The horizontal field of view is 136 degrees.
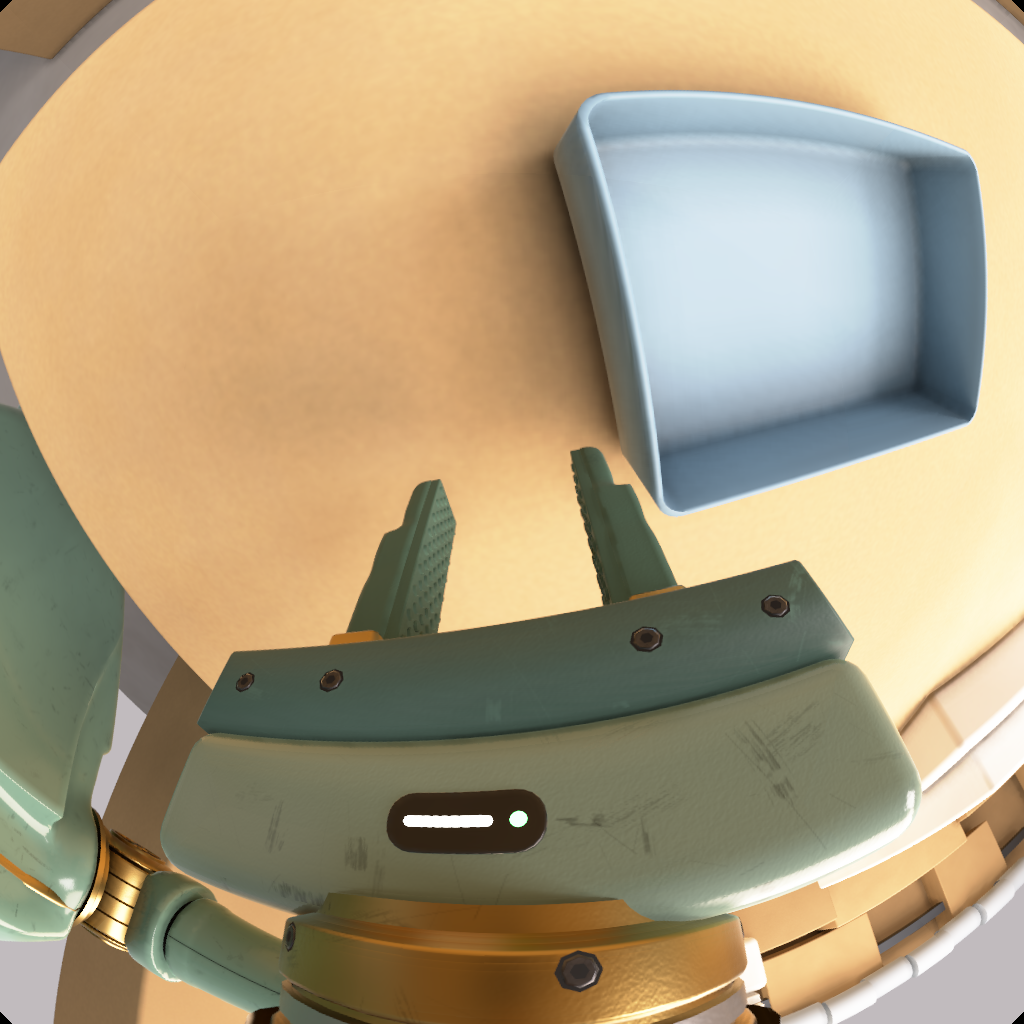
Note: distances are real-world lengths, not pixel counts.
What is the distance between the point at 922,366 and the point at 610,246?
21.4 cm

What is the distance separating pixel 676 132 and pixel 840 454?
5.68 inches

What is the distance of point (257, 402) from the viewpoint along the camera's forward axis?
6.61 inches

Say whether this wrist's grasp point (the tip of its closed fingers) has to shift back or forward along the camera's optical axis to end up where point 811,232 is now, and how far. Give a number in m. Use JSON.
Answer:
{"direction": "back", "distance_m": 0.023}

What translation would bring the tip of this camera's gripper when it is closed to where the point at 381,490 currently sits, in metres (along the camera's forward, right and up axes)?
(0.043, -0.061, 0.002)

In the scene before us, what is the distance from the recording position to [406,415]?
0.178 metres

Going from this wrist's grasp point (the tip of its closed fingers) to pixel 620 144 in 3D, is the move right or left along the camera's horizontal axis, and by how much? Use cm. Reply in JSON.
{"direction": "right", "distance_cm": 4.1}

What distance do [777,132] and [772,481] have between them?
0.146m

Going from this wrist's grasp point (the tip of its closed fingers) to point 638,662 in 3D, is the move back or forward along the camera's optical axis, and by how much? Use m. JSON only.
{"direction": "back", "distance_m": 0.098}

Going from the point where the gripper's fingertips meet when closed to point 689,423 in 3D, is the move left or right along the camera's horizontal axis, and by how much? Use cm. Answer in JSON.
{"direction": "right", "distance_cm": 7.9}

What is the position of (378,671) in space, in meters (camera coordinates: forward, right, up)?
(0.064, -0.021, -0.026)

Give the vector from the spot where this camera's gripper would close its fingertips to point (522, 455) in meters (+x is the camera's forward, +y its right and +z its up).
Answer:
(0.038, 0.005, 0.017)

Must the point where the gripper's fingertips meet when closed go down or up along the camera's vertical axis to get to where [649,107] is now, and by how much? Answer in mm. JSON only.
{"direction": "up", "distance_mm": 110}

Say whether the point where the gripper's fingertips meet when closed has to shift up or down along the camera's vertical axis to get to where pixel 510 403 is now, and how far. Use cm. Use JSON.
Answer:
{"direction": "up", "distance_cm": 3.7}

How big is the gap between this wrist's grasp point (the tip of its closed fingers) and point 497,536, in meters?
0.064

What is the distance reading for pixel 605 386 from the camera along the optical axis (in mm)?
176

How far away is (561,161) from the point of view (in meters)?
0.110

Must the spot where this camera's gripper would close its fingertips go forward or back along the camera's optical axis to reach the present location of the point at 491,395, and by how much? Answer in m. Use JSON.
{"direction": "forward", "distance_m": 0.023}

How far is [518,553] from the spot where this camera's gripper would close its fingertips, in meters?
0.073

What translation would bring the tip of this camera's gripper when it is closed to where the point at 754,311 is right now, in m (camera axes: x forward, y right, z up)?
(-0.002, 0.104, 0.077)
